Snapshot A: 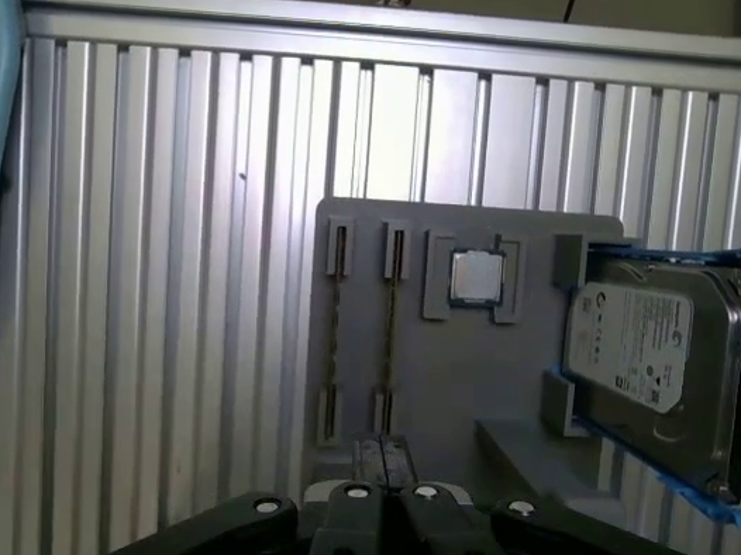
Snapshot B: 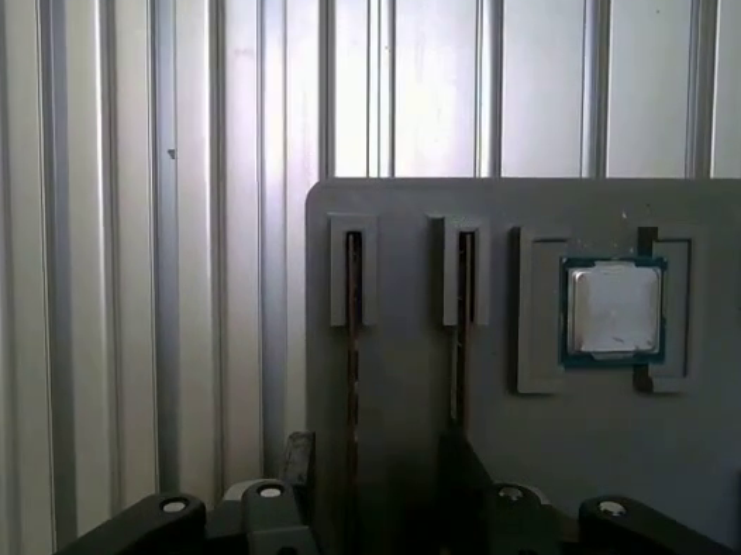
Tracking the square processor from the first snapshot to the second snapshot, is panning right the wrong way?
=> no
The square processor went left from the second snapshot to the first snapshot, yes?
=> yes
